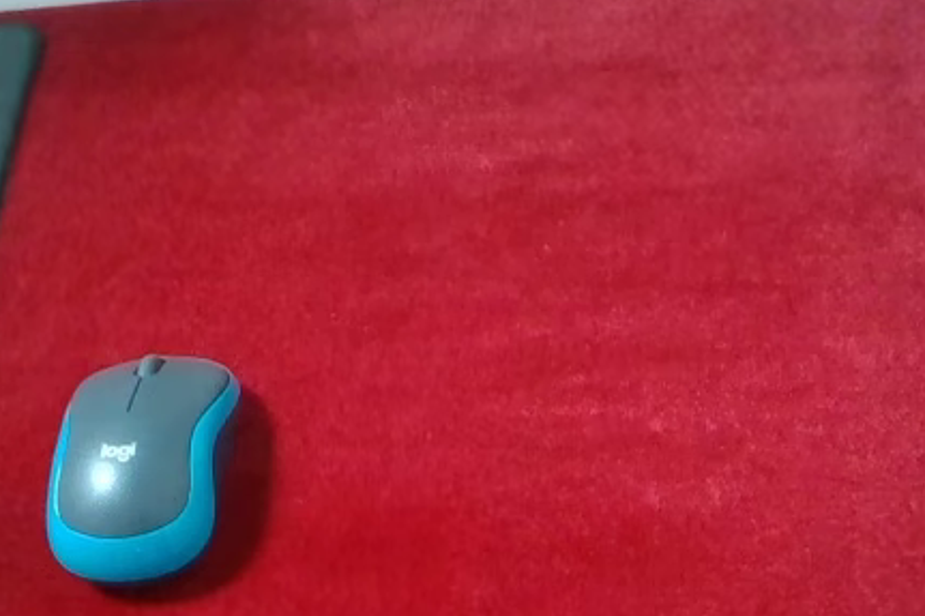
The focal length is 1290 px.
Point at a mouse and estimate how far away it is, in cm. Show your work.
Position in the image: (140, 449)
Opposite edges: (53, 453), (218, 483)
Apparent span = √((218 − 53)² + (483 − 453)²) = 168 px
True span ≈ 5.5 cm
Distance from the camera = focal length × true span / apparent span = 1290 × 5.5 / 168 = 42.2 cm
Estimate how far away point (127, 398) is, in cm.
43.4
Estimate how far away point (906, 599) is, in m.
0.398
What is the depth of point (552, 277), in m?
0.499
